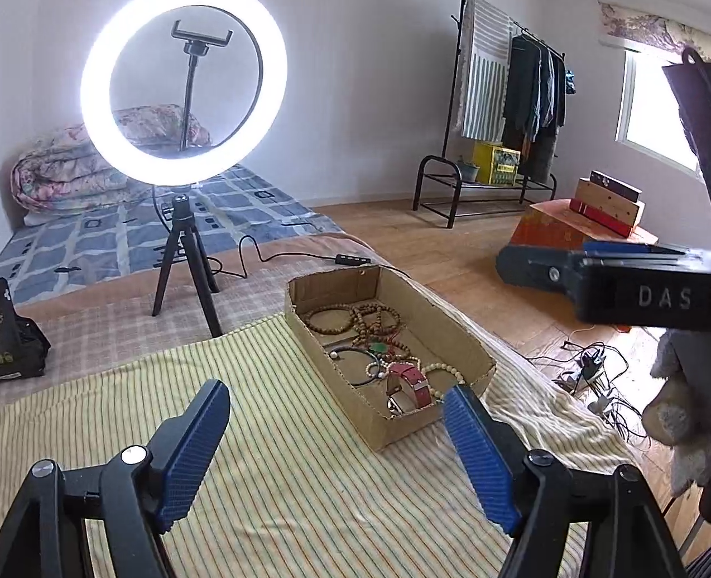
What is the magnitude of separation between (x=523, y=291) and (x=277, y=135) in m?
1.446

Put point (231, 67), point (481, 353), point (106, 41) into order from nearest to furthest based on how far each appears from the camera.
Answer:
1. point (106, 41)
2. point (481, 353)
3. point (231, 67)

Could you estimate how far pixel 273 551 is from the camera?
221 millimetres

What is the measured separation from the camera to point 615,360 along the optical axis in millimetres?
1020

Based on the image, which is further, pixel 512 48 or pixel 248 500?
pixel 512 48

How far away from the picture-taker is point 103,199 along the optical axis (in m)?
0.910

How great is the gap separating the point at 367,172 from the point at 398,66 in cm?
74.1

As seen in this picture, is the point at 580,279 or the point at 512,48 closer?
the point at 580,279

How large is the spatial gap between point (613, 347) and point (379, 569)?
1351mm

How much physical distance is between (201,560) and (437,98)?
2.535 metres

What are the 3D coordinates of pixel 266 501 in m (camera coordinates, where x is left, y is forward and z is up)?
(0.078, 0.262, -0.193)

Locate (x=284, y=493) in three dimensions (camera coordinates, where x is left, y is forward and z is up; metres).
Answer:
(0.063, 0.272, -0.189)

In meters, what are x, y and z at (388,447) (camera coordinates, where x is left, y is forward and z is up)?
(-0.036, 0.333, -0.166)

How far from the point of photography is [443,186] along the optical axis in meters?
2.420

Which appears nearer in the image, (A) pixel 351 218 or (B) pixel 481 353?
(B) pixel 481 353

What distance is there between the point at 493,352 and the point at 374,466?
267mm

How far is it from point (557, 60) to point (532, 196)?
1.427 metres

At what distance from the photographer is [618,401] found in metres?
0.818

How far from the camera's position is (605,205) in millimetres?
1487

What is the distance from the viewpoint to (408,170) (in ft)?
7.451

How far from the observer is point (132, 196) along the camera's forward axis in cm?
98.0

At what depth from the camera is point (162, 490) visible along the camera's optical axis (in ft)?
0.203

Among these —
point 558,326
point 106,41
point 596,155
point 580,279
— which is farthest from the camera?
point 596,155
